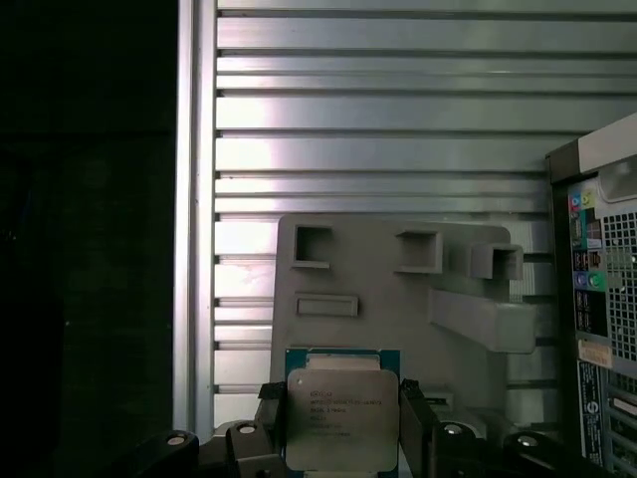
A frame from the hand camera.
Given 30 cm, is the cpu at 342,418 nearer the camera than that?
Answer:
Yep
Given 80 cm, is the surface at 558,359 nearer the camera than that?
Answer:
Yep
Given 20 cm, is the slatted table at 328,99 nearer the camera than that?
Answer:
Nope
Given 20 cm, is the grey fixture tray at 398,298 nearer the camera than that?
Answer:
Nope
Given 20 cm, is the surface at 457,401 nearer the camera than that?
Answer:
Nope
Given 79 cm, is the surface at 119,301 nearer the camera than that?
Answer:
Nope
